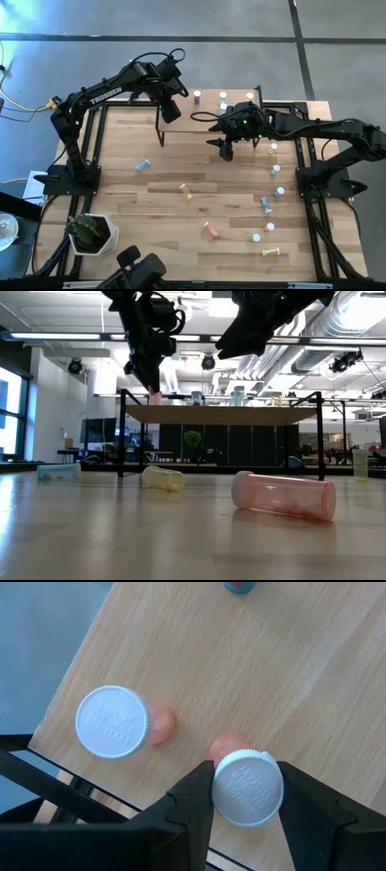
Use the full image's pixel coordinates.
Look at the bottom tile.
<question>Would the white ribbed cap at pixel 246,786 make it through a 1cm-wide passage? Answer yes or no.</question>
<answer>No.</answer>
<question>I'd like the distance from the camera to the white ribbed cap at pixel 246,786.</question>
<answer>Approx. 8.7cm.</answer>
